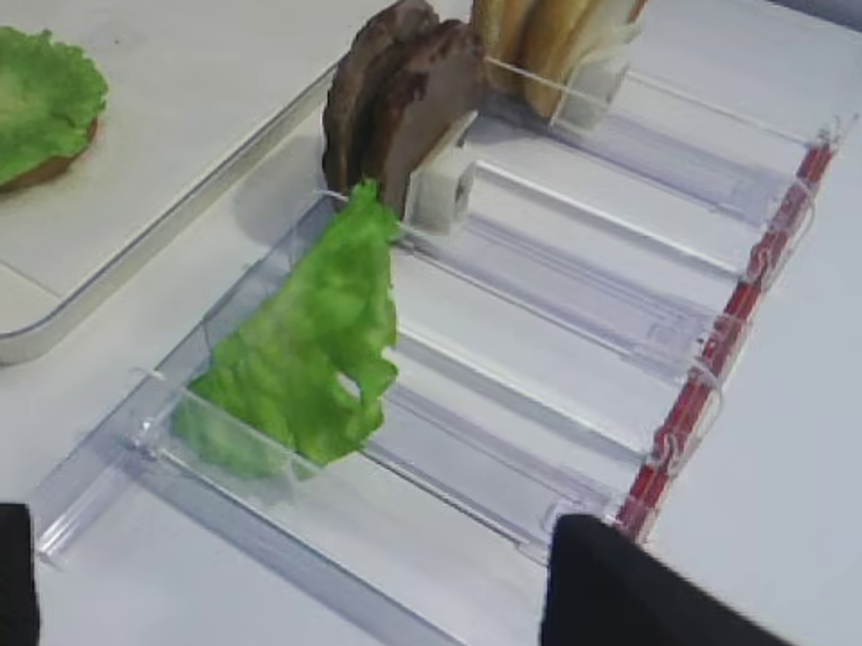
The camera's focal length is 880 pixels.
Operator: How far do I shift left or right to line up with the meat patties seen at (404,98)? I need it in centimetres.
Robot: 4.0 right
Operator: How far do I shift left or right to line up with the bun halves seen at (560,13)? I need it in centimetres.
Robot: 11.5 right
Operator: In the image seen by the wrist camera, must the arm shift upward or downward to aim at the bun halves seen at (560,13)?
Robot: up
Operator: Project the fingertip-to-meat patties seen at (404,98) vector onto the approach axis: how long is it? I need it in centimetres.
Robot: 24.3
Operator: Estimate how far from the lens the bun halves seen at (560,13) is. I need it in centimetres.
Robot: 38.7
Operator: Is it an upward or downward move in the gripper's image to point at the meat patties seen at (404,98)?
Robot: up
